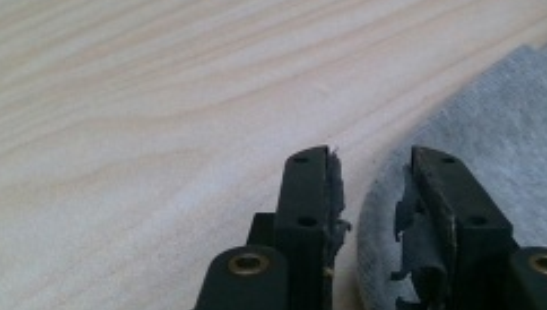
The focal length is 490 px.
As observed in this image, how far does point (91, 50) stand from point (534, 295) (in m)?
0.145

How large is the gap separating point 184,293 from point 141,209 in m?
0.026

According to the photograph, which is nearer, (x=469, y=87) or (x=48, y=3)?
(x=469, y=87)

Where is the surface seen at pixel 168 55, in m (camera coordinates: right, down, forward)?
(-0.033, -0.031, 0.160)

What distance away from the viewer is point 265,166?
0.138 meters

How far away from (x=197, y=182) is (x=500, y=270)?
8.6 cm

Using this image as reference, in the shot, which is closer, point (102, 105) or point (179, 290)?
point (179, 290)

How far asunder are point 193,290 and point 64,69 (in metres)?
0.083

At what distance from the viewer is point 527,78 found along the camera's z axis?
0.142 meters

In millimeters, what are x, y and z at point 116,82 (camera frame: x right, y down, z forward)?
(-47, -22, 155)

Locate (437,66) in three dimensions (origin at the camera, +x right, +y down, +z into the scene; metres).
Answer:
(0.053, -0.028, 0.154)

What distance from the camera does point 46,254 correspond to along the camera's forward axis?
0.128 m

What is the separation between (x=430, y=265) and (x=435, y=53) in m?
0.100

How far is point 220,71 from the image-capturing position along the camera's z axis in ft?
0.510

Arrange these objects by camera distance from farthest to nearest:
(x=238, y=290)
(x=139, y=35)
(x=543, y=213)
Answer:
(x=139, y=35)
(x=543, y=213)
(x=238, y=290)

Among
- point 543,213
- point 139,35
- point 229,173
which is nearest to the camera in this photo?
point 543,213

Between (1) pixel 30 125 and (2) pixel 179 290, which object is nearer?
(2) pixel 179 290

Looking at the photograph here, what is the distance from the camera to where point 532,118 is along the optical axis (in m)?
0.133

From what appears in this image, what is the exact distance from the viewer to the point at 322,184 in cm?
8.8

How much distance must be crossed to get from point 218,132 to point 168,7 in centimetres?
5.4

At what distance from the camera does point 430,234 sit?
8.2 cm

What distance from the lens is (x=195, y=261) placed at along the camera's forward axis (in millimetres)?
125

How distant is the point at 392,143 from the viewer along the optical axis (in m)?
0.138
